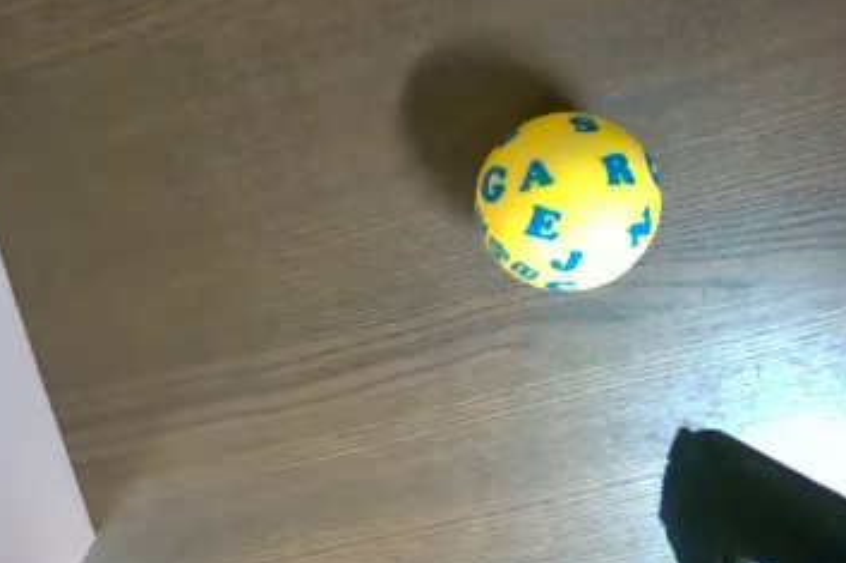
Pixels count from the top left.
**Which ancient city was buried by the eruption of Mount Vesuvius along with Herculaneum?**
Pompeii was buried by the eruption in 79 AD.

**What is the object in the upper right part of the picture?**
It is a yellow ball printed with blue letters.

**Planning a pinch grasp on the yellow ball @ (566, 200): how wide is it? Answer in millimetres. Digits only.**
64

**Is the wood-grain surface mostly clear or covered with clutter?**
Mostly clear

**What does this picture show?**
A yellow ball with blue letters on it rests on a brown wood-grain surface, with a dark object at the lower right and a pale edge at the lower left.

